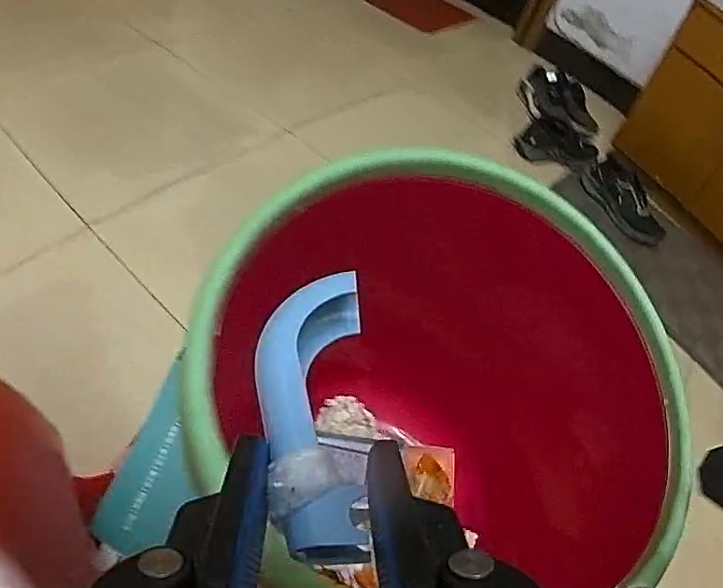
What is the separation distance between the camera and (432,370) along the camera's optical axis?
16.59 inches

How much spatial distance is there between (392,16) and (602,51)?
0.79 m

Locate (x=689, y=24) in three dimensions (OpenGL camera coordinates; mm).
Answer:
(858, 695, -1194)

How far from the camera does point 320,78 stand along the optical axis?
1417 millimetres

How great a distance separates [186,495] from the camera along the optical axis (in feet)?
1.36

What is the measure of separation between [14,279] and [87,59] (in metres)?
0.72

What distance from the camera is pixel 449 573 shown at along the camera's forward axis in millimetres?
76

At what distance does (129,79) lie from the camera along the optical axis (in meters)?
1.20

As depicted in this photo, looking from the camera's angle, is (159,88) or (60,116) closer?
(60,116)

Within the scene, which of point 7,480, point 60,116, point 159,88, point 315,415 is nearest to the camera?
point 7,480

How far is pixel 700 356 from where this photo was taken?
1.13 m

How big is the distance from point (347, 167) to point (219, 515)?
213mm

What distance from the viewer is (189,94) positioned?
122.4 centimetres

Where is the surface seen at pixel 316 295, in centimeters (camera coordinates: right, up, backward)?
(-1.1, 0.0, -14.5)

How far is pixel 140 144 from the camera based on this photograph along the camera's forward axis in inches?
42.15

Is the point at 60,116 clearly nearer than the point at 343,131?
Yes

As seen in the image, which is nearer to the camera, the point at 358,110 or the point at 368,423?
the point at 368,423

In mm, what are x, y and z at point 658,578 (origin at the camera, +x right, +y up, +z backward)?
(125, -116, -195)

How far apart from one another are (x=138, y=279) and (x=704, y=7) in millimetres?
1450

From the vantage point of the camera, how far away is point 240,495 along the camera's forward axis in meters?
0.10

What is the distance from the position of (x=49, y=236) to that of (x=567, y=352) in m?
0.85

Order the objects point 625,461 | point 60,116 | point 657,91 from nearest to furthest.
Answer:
point 625,461 → point 60,116 → point 657,91

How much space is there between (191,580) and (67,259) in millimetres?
900
